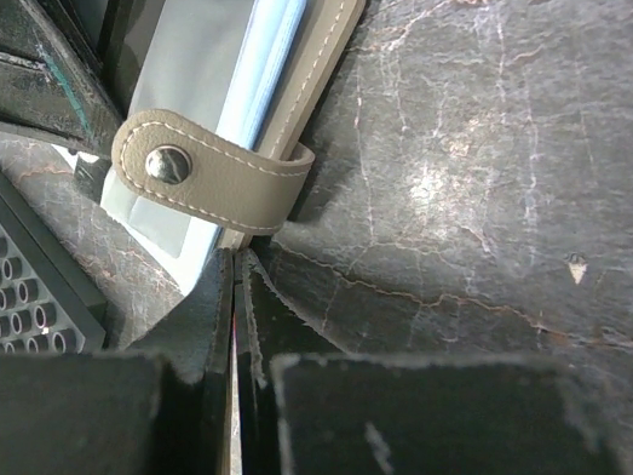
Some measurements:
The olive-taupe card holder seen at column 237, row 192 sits 119 mm from the camera.
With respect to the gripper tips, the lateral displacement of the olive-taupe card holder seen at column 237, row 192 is 1 mm right.
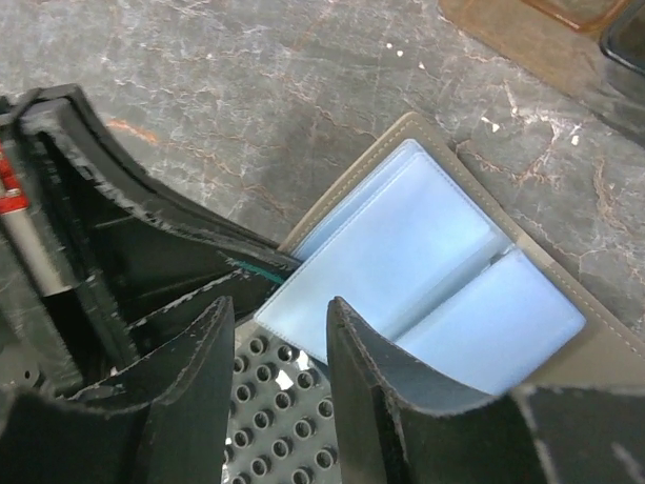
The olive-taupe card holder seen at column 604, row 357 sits 176 mm from the camera.
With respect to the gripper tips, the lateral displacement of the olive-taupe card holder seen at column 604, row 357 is 126 mm right.
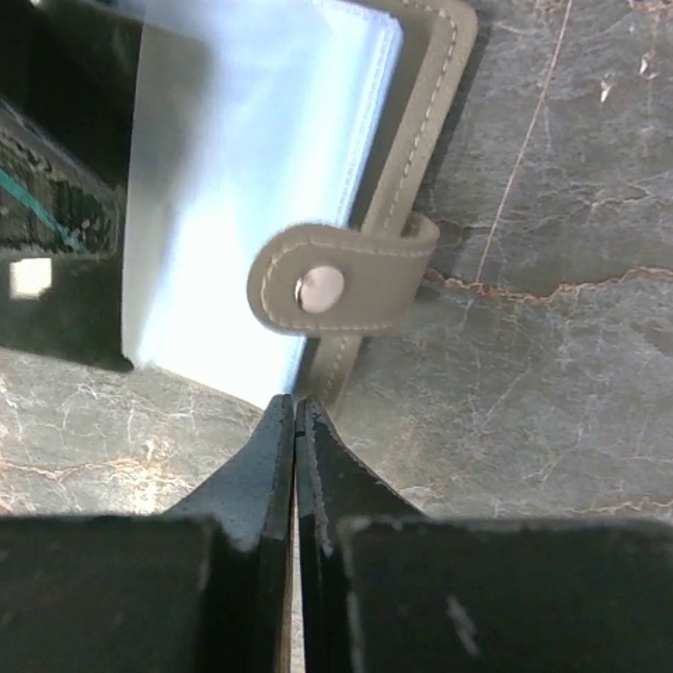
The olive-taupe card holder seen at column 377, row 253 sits 112 mm from the camera.
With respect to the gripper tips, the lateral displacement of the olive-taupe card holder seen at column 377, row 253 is 15 mm right.
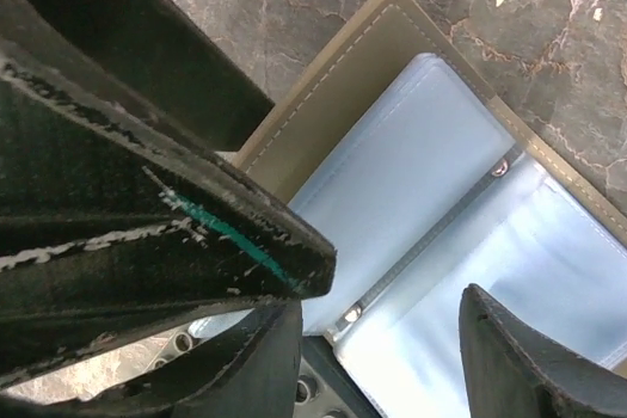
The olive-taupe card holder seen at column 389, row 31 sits 128 mm from the camera.
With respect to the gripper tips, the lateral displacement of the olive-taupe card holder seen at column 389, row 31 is 3 mm right.
